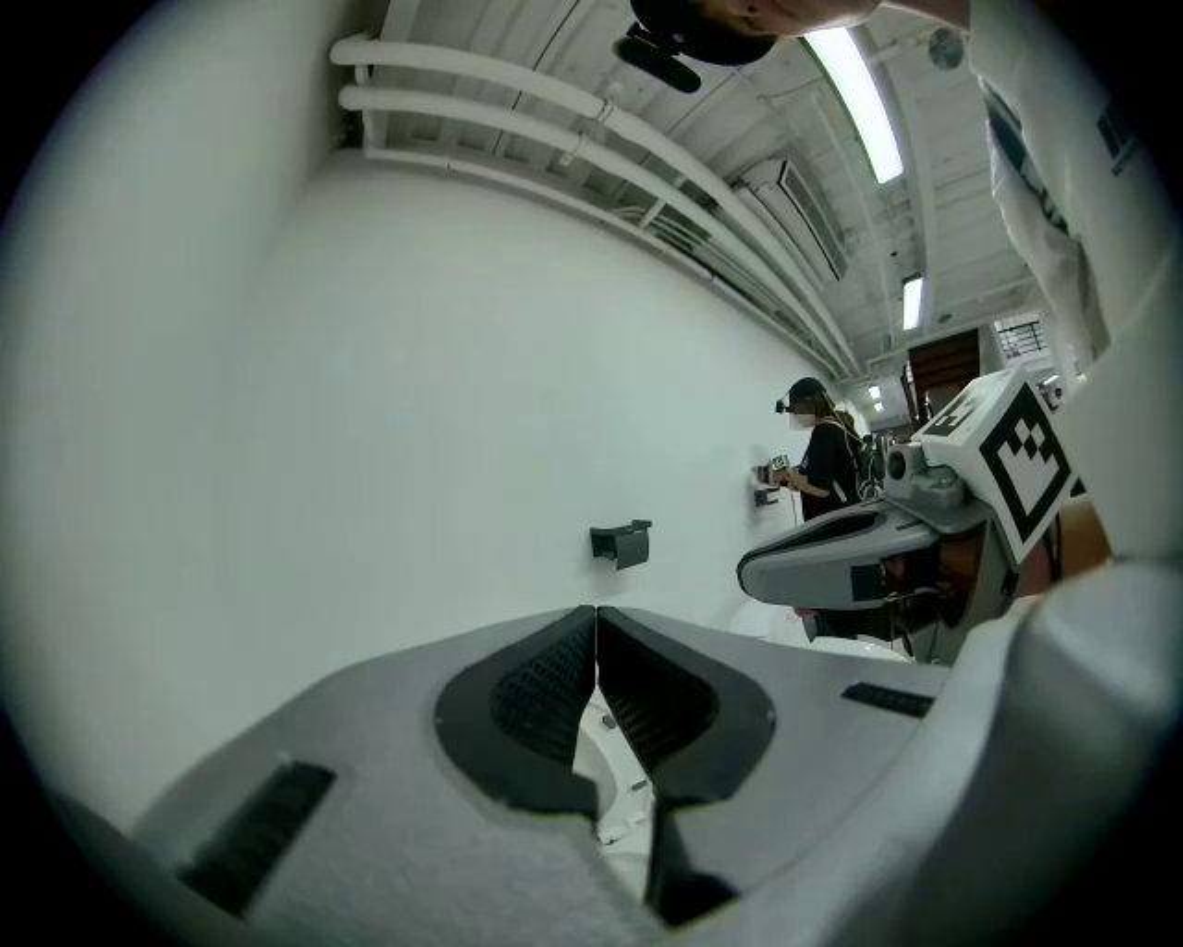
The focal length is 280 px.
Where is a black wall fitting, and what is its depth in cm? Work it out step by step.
Position in the image: (623, 542)
Endpoints: (590, 544), (647, 544)
Size in pixels = 647 − 590 = 57 px
Real size ≈ 17.8 cm
Distance = focal length × real size ÷ size in pixels = 280 × 17.8 ÷ 57 = 87.4 cm
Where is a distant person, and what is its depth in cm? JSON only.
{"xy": [827, 465], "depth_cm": 105.8}
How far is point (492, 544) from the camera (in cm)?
70.7
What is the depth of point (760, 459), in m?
1.547
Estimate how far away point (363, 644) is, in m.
0.495
